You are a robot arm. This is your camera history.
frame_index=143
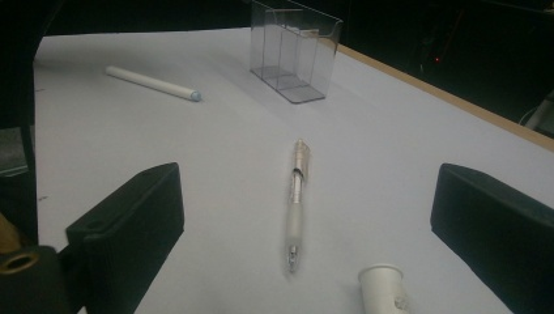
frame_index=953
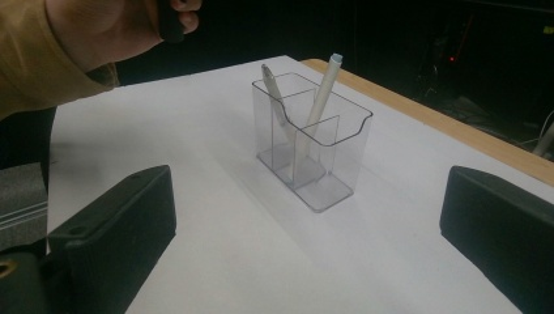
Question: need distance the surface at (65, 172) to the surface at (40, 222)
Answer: They're about 111.0 centimetres apart.

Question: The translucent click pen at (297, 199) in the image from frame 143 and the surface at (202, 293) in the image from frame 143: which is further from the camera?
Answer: I'd go with the translucent click pen at (297, 199) in the image from frame 143.

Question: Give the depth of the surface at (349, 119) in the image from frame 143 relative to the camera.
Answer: It's 35.7 centimetres away.

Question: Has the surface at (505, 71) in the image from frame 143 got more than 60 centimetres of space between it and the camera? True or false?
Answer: True.

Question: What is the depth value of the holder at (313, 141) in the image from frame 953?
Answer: It's roughly 25.4 centimetres from the lens.

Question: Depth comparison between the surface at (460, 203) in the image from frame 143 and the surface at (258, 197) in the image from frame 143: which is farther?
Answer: The surface at (258, 197) in the image from frame 143 is further.

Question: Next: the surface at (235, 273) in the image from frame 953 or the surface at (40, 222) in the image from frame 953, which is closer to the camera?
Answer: The surface at (235, 273) in the image from frame 953, it seems.

